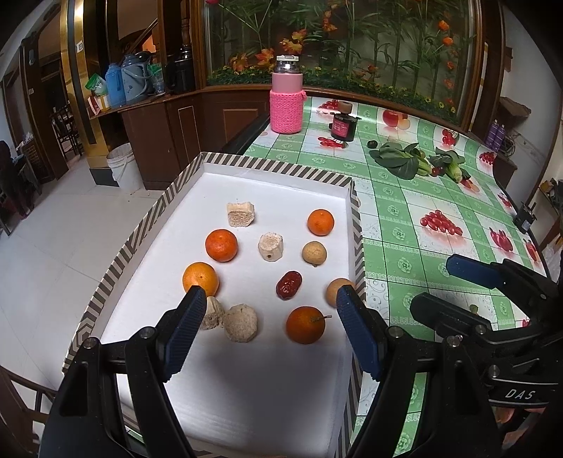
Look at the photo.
Measure the point at (264, 341) to the point at (114, 259), straight line. Report lengths in cm. Answer in JSON.
=> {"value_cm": 15.3}
How far away from the viewer does the point at (264, 341) sit? Report lengths in cm. Answer in JSON.
=> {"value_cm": 16.4}
Checking: how far is the point at (276, 162) from my camera right now? Report lengths in cm. Answer in JSON.
=> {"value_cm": 28.8}
The point at (328, 159) vs the point at (145, 305), which is nearer the lens? Answer in JSON.
=> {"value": "point at (145, 305)"}
Please compute the straight-line distance between the point at (443, 201) and the point at (159, 354). Report lengths in cm. Answer in JSON.
=> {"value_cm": 45.5}
Along the viewing direction, how far away is the point at (443, 201)? Report lengths in cm. Answer in JSON.
=> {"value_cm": 31.1}
is the point at (159, 354) more distant from the lens than the point at (114, 259)
Answer in JSON.
=> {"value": false}
Any idea how far the point at (145, 305) is from the point at (276, 162)? Report lengths in cm. Answer in JSON.
=> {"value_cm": 23.7}
